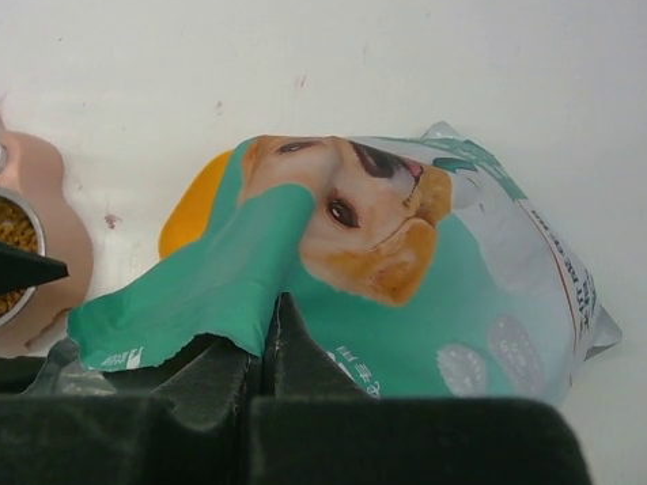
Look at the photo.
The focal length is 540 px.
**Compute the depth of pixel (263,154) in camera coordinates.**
approx. 19.7 cm

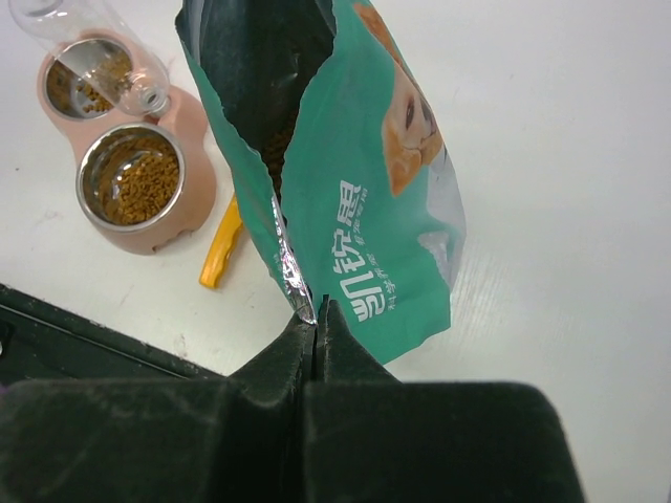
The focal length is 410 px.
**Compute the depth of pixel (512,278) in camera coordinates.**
approx. 46.5 cm

